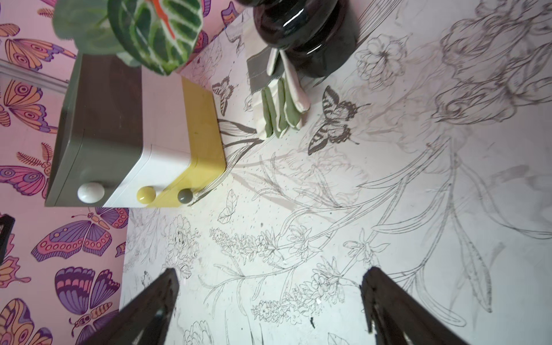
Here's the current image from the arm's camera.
[request] Which direction should a lid resting on the grey knob near x=185, y=194 be shifted in the image to cover the white knob near x=90, y=192 instead, left or right?
[reply] left
[request] Putting the grey knob near x=185, y=194 and the white knob near x=90, y=192 in a lunchbox without changing their sideways order in the image, on which side does the white knob near x=90, y=192 end up: left or right?
[reply] left
[request] From the camera's view, which side of the gripper is the yellow knob near x=146, y=192 not on, left or right?
[reply] right
